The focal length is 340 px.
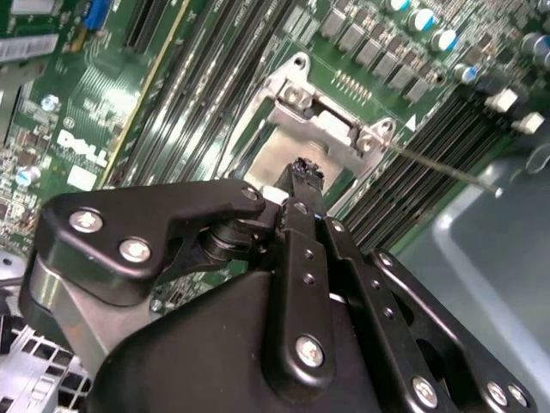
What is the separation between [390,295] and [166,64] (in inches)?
5.42

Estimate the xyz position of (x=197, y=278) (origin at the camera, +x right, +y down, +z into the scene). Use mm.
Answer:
(-51, 49, 225)

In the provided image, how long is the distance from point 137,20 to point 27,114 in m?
0.079

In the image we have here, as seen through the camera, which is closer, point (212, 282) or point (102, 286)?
point (102, 286)

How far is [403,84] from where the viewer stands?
0.525ft

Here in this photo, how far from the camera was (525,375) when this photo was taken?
0.127m

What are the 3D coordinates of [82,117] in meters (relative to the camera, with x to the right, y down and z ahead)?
(-0.097, -0.044, 0.171)

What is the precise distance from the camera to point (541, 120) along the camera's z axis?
0.157 metres

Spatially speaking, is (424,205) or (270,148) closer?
(270,148)

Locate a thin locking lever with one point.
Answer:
[447,168]

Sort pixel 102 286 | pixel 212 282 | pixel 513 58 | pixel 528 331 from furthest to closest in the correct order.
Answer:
pixel 212 282
pixel 513 58
pixel 528 331
pixel 102 286

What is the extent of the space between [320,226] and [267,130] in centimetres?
6.7

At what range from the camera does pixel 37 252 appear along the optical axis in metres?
0.068

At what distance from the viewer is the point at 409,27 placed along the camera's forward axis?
152 mm

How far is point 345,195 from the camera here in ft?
0.633

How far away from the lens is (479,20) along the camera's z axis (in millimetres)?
153

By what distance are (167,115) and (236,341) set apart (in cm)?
13.4

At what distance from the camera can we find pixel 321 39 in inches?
6.11
